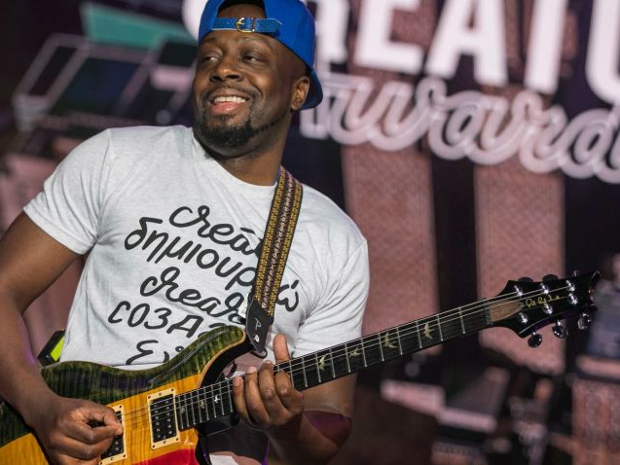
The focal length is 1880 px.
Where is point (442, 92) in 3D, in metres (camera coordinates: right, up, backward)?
(0.72, 0.76, -10.24)

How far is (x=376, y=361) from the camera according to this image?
4.96m

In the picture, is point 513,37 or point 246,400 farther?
point 513,37

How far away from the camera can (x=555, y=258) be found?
1023cm

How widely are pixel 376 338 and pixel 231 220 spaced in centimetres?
89

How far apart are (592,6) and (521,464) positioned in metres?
2.51

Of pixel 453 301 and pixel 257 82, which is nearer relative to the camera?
pixel 257 82

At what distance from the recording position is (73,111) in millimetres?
10289

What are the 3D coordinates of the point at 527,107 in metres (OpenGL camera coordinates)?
(1.17, 0.68, -10.21)

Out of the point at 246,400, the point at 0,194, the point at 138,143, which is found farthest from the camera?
the point at 0,194

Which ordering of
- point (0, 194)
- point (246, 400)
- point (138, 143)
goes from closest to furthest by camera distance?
1. point (246, 400)
2. point (138, 143)
3. point (0, 194)

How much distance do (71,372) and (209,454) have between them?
0.46 meters

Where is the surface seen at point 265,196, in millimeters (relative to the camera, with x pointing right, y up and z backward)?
(-141, 112, -5921)

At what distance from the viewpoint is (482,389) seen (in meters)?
10.1

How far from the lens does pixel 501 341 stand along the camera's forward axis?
408 inches

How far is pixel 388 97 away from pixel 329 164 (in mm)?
487

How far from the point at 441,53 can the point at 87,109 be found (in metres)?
1.96

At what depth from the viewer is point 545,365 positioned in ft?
33.8

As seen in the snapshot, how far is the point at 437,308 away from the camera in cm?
1028

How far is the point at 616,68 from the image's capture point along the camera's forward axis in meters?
10.2

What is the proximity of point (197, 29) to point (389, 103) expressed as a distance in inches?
44.3

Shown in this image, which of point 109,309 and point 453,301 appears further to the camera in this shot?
point 453,301

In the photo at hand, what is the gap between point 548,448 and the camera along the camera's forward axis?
10150 millimetres
